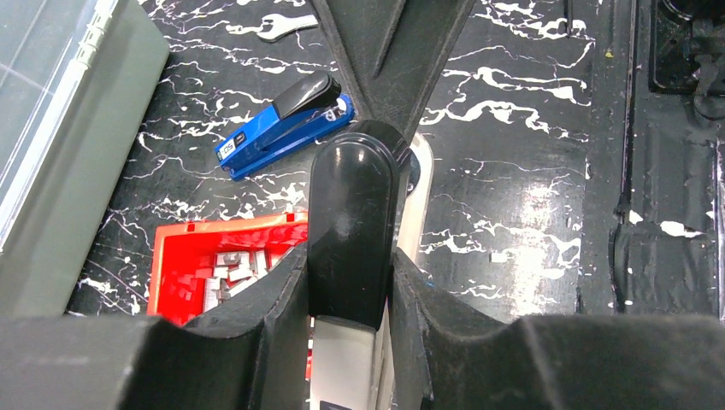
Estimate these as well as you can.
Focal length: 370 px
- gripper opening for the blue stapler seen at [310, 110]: 55mm.
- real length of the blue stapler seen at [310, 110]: 140mm.
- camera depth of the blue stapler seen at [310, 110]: 360mm.
